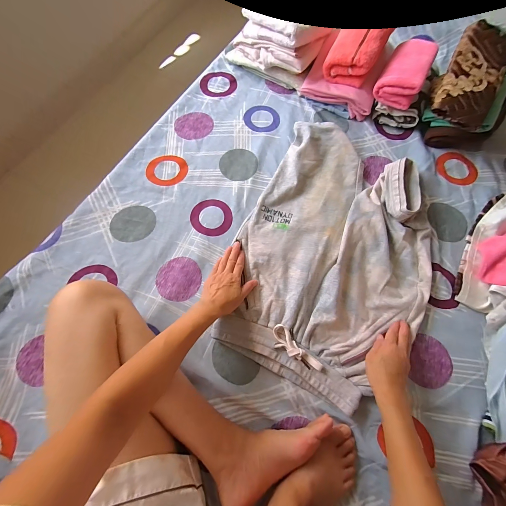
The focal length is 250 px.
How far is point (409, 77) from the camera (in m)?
0.565
